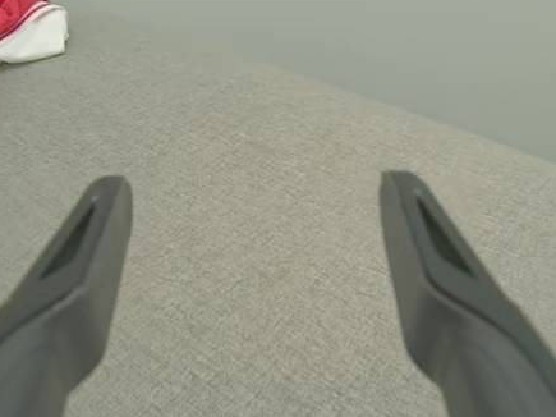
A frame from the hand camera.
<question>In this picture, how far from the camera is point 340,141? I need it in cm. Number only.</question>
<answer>38.4</answer>
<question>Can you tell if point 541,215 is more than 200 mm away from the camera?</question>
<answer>Yep</answer>
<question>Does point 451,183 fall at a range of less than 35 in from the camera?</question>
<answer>Yep</answer>
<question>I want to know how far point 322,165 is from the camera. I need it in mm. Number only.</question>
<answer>358</answer>
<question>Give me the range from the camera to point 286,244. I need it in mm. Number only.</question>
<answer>298</answer>
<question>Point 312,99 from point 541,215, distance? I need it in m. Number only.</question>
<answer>0.163</answer>
